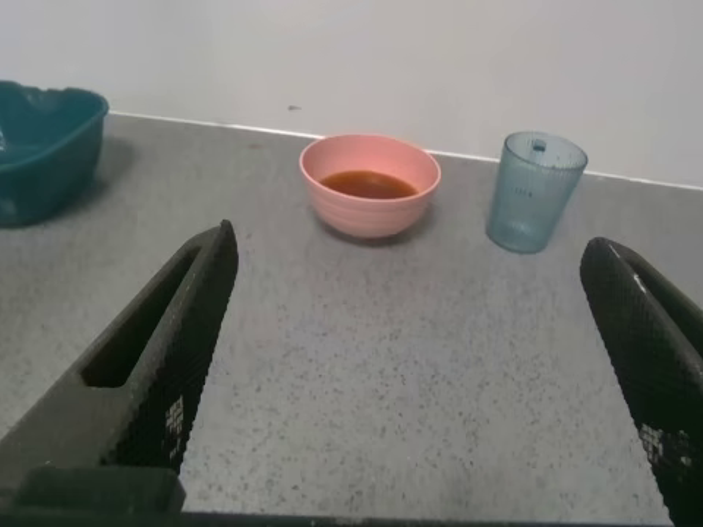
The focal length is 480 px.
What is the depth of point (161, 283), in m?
0.097
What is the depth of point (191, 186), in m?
0.569
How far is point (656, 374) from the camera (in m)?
0.092
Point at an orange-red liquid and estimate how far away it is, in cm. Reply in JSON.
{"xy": [371, 185], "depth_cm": 55.9}
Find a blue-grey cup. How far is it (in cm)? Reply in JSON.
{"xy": [535, 191], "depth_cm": 46.9}
